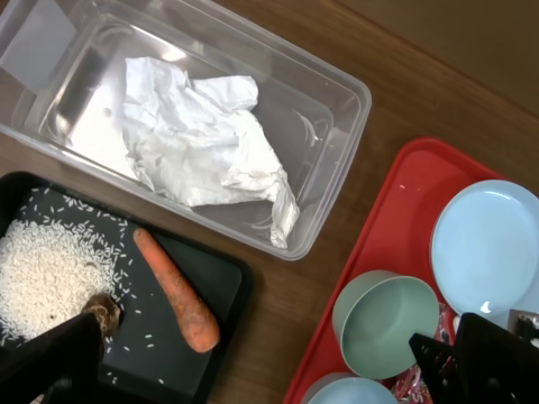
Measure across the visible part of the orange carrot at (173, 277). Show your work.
Physical size ≈ 13.5 cm
Edges: (152, 235), (210, 349)
Apparent size = √((210 − 152)² + (349 − 235)²) = 128 px
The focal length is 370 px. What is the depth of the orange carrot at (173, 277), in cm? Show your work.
Depth = focal length × physical size ÷ apparent size = 370 × 13.5 ÷ 128 = 39.0 cm
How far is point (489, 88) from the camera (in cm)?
49.0
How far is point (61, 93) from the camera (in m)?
0.398
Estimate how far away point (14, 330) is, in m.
0.372
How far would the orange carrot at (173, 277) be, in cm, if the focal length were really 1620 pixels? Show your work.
Depth = focal length × physical size ÷ apparent size = 1620 × 13.5 ÷ 128 = 170.9 cm
